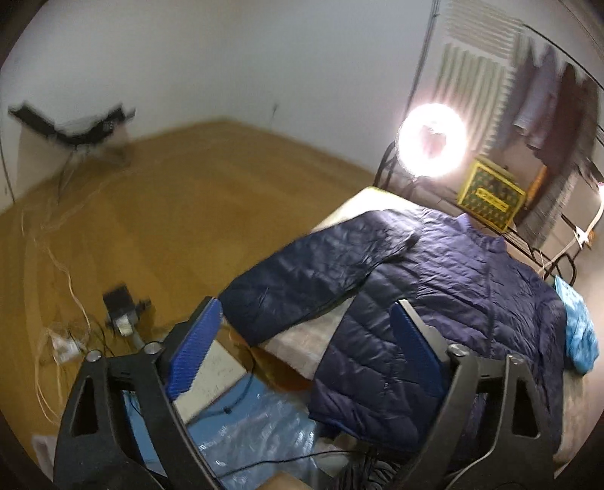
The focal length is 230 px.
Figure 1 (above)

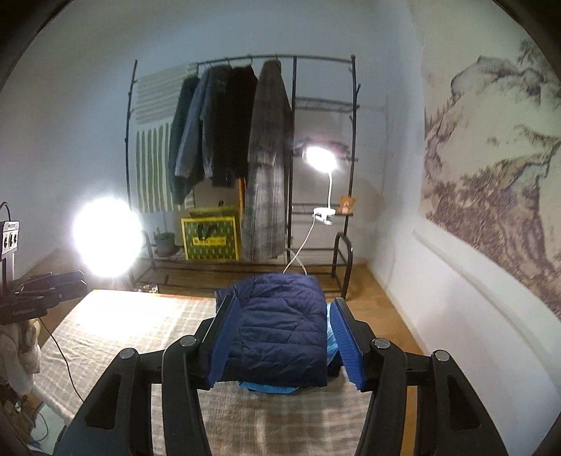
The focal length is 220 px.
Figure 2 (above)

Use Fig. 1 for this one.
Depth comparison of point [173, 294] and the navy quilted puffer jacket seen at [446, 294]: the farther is point [173, 294].
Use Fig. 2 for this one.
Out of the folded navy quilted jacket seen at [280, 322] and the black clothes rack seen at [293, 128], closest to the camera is the folded navy quilted jacket.
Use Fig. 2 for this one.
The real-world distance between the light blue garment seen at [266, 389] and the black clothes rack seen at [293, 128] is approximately 1.14 m.
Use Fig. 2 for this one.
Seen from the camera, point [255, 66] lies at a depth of 0.90 m.
